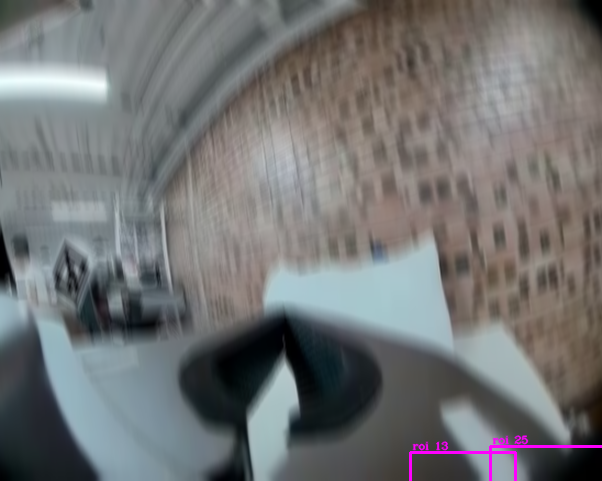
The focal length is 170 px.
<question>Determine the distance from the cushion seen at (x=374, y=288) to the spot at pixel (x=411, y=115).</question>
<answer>59.3cm</answer>
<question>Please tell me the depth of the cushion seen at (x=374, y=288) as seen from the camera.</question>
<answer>44.9cm</answer>
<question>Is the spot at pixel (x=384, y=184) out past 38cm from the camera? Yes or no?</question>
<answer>yes</answer>
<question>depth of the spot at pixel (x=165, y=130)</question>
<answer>116.1cm</answer>
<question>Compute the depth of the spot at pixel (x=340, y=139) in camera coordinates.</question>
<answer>58.0cm</answer>
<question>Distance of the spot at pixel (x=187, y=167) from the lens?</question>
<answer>132.5cm</answer>
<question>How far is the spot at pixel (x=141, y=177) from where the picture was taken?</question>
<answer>180.8cm</answer>
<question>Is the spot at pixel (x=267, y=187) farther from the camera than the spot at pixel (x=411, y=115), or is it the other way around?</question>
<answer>the spot at pixel (x=267, y=187)</answer>
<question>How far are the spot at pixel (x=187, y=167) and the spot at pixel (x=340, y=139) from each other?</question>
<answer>150.8cm</answer>
